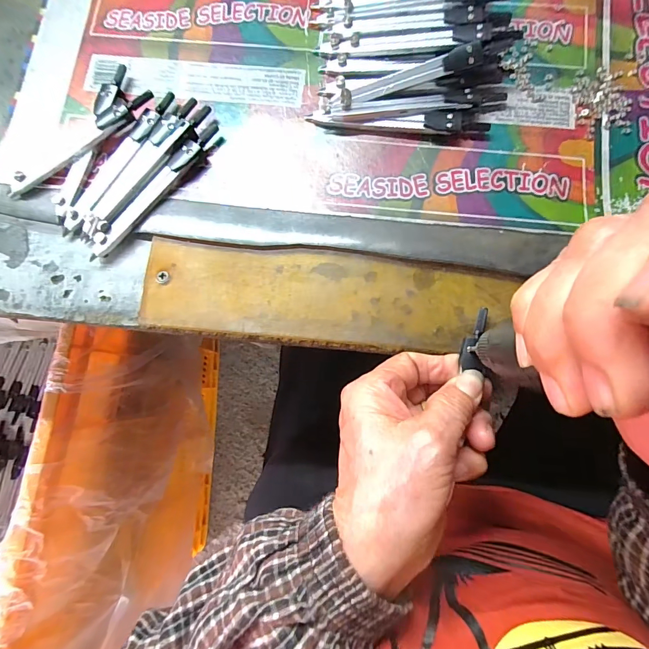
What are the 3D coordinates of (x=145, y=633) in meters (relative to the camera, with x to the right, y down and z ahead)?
(-0.098, 0.169, 0.204)

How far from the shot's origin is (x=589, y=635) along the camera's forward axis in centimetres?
16.9

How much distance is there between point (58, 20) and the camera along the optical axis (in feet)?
0.889

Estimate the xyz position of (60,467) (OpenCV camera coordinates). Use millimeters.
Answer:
(-259, 140, 365)

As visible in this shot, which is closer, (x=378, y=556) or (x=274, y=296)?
(x=378, y=556)

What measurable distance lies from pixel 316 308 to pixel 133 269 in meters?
0.122

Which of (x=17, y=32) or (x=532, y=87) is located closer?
(x=532, y=87)

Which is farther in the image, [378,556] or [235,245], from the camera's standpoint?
[235,245]

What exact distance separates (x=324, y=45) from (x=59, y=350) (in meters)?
0.346

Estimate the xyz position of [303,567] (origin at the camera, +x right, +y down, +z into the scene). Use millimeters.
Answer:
(-9, 105, 161)

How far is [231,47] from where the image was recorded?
26.0cm

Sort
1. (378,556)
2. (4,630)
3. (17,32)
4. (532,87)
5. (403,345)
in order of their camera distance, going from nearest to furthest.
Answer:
(378,556), (403,345), (532,87), (17,32), (4,630)

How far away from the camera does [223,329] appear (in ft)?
0.736

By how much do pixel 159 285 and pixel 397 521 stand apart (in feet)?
0.619

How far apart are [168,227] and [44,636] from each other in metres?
0.412

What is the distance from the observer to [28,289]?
24.1 centimetres

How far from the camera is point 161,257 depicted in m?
0.236

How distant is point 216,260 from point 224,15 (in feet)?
0.602

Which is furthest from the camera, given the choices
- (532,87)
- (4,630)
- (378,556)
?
(4,630)

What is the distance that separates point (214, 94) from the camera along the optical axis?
25.5 centimetres

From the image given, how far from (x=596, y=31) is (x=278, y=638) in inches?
15.52

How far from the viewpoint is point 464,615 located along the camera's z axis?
7.32 inches

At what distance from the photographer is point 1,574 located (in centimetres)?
32.1
